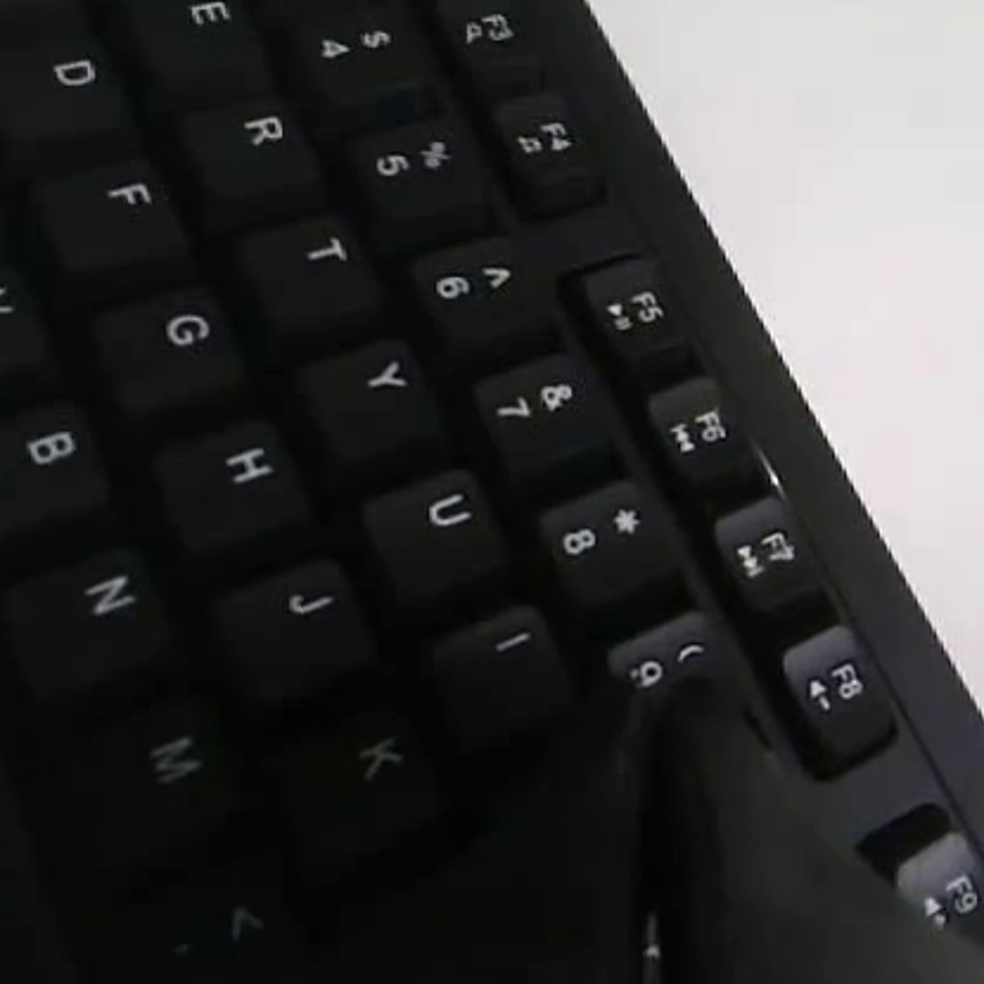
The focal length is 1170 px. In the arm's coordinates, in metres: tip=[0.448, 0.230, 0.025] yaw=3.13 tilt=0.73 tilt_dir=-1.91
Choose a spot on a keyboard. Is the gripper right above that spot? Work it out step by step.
Keyboard: at (344, 409)
Going straight down, the gripper lands at: (606, 834)
Offset right in the image ≈ -0.035 m
Offset up in the image ≈ 0.050 m
Image right, in the arm's axes = (cos(yaw), sin(yaw)) = (cos(3.13), sin(3.13)) = (-1.000, 0.012)
Image up, in the arm's axes = (-sin(yaw), cos(yaw)) = (-0.012, -1.000)
Move = offset right * image right + offset up * image up = -0.035 * (-1.000, 0.012) + 0.050 * (-0.012, -1.000) = (0.034, -0.050) m
New position = tip + move = (0.448, 0.230) + (0.034, -0.050) = (0.482, 0.180) m
Distance to move = sqrt(0.034^2 + (-0.050)^2) = 0.060 m
Lined up (within 0.02 m)? 0.060 >= 0.02, so no
